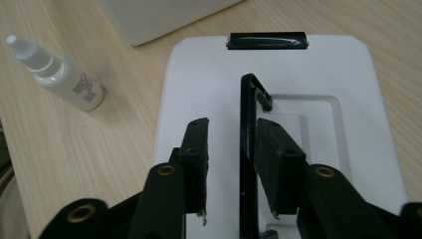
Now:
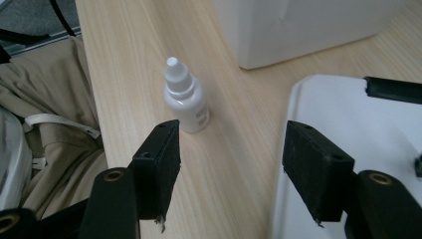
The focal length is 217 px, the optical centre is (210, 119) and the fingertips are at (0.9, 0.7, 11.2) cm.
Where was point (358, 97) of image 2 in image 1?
[225, 53]
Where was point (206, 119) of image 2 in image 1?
[96, 96]
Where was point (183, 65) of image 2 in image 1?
[30, 42]
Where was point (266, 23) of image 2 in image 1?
out of view
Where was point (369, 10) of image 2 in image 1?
out of view
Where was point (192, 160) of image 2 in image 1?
[89, 135]
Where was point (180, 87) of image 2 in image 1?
[38, 64]
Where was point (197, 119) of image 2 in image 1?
[79, 94]
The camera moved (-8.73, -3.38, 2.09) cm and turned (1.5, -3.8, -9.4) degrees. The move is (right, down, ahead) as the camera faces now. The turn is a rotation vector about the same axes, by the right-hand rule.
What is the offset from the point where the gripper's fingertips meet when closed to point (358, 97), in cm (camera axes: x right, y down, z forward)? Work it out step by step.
Same point in image 1: (225, 53)
Lens distortion: small
Without the rotation = (225, 53) rotated by (-1.5, 3.8, 9.4) degrees = (249, 63)
Parallax in x = 249 - 358 = -109 px
Pixels from centre = 249 - 210 = 39 px
Depth = (focal length * move right - pixels from centre * move ahead) / parallax = (217 * (-8.73) - 39 * 2.09) / (-109) = (-1894.41 - 81.51) / (-109) = -1975.92 / (-109) = 18.1 cm
Right of the camera ~ 12.5 cm
Down from the camera ~ -1.9 cm
Offset = (right, down, depth) - fingertips = (12.5, -1.9, 18.1) - (0.9, 0.7, 11.2) = (11.6, -2.6, 6.9) cm
Between the fingers? no
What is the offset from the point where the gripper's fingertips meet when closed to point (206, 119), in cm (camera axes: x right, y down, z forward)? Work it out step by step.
Same point in image 1: (96, 96)
Lens distortion: small
Without the rotation = (96, 96) rotated by (-1.5, 3.8, 9.4) degrees = (119, 86)
Parallax in x = 119 - 206 = -87 px
Pixels from centre = 119 - 210 = -91 px
Depth = (focal length * move right - pixels from centre * move ahead) / parallax = (217 * (-8.73) - (-91) * 2.09) / (-87) = (-1894.41 - (-190.19)) / (-87) = -1704.22 / (-87) = 19.6 cm
Right of the camera = (x - centre x) * depth / focal length = (206 - 210) * 19.6 / 217 = -0.4 cm
Down from the camera = (y - centre y) * depth / focal length = (119 - 119) * 19.6 / 217 = 0.0 cm
Offset = (right, down, depth) - fingertips = (-0.4, 0.0, 19.6) - (0.9, 0.7, 11.2) = (-1.3, -0.7, 8.4) cm
Between the fingers? no
